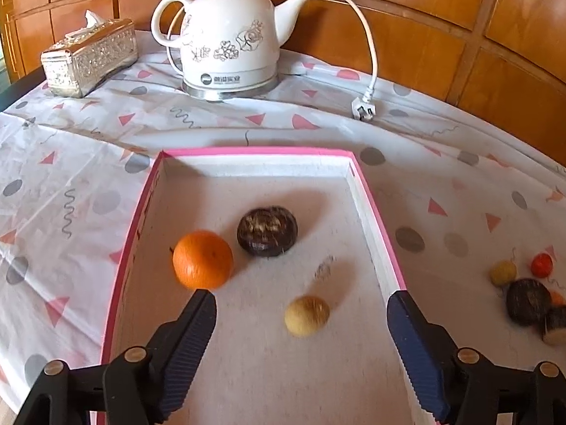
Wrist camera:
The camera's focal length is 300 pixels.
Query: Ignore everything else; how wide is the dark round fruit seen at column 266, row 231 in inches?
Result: About 1.7 in.
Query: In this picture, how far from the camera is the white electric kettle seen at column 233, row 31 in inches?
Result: About 12.9 in.
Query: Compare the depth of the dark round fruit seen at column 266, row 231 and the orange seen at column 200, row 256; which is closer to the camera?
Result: The orange.
